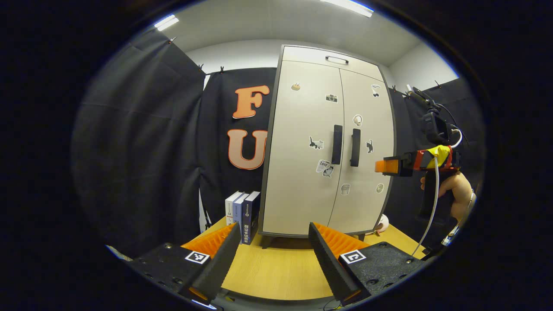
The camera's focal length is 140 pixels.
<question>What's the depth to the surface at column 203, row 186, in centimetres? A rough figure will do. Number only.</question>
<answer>103</answer>
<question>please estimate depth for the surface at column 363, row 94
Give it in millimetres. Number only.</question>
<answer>450</answer>
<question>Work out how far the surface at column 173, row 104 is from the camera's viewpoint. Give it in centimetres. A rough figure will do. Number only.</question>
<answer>68</answer>
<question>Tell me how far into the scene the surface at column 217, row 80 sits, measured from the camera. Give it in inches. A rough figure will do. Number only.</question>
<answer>40</answer>
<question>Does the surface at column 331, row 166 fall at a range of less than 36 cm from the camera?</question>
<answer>No</answer>
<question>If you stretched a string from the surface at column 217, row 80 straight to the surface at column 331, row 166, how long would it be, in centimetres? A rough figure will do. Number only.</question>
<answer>124</answer>
